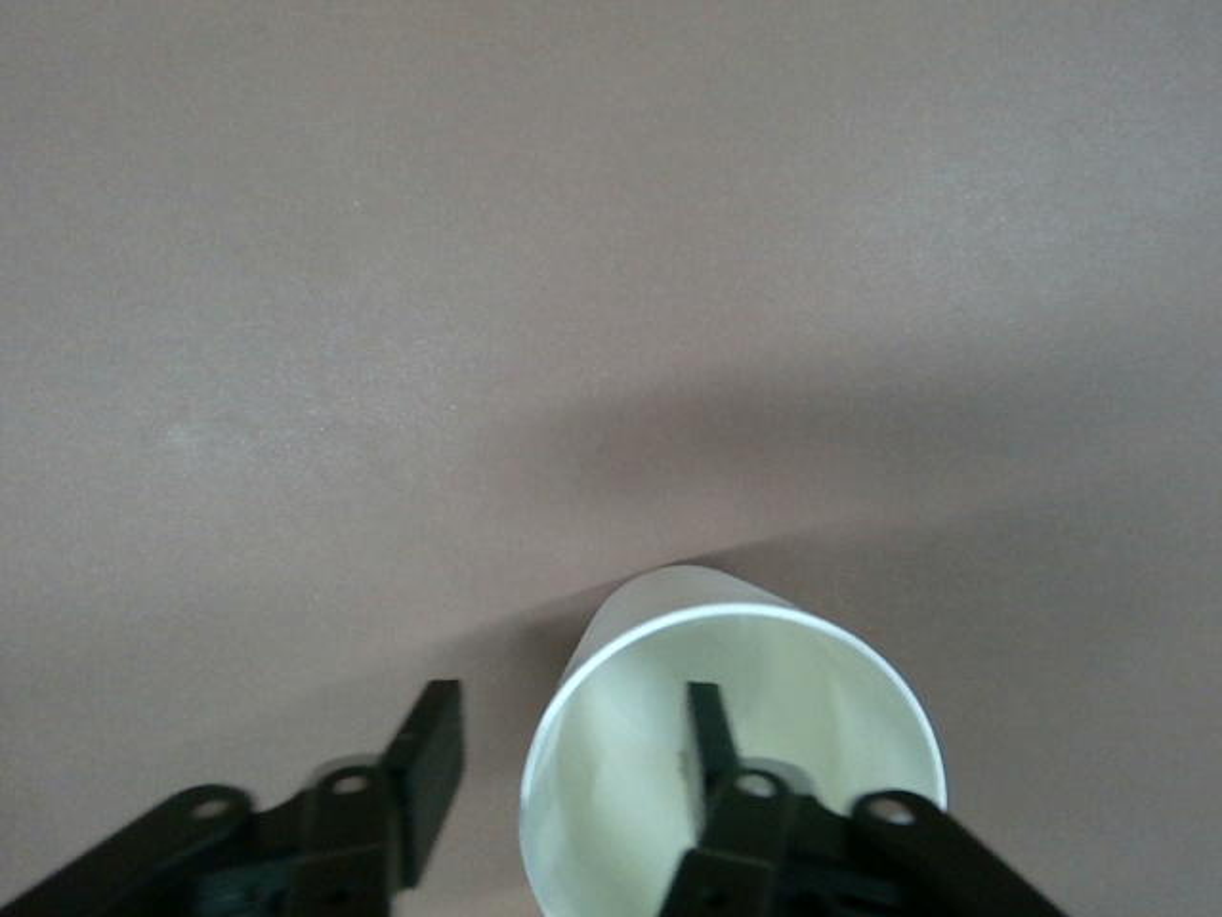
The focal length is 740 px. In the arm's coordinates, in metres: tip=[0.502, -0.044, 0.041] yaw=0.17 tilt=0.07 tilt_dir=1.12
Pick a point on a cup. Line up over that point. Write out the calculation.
Cup: at (816, 702)
Spot straight below the gripper: (570, 741)
Error right in the picture ≈ 0.062 m
Error up in the picture ≈ 0.001 m
Picture right, in the arm's axes = (cos(yaw), sin(yaw)) = (cos(0.17), sin(0.17)) = (0.986, 0.169)
Picture up, in the arm's axes = (-sin(yaw), cos(yaw)) = (-0.169, 0.986)
Move = error right · picture right + error up · picture up = 0.062 · (0.986, 0.169) + 0.001 · (-0.169, 0.986) = (0.061, 0.011) m
New position = tip + move = (0.502, -0.044) + (0.061, 0.011) = (0.563, -0.033) m
Length of the move = √(0.061² + 0.011²) = 0.062 m
Lined up to begin with (within 0.02 m)? 0.062 ≥ 0.02, so no
